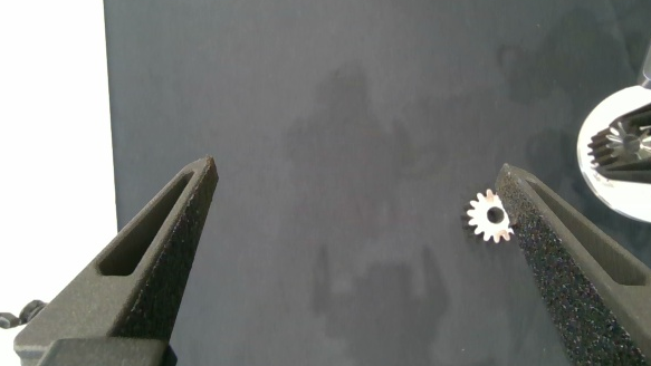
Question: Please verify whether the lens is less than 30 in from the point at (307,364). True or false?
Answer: true

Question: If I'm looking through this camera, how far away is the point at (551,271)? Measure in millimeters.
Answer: 94 mm

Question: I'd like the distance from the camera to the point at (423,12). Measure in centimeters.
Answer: 41.8 cm

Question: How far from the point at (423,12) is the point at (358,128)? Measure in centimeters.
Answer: 15.8 cm

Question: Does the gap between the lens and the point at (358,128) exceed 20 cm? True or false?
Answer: true

